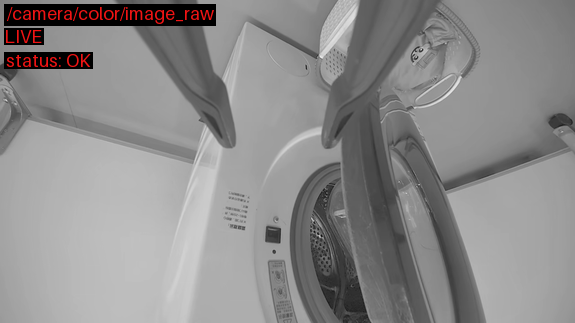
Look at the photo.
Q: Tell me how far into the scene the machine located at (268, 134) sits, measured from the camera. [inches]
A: 14.1 inches
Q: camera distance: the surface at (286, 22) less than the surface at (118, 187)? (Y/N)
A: Y
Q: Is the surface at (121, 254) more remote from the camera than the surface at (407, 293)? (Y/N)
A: Y
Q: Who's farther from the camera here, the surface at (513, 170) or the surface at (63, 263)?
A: the surface at (513, 170)
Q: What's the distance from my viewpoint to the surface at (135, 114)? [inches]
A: 31.6 inches
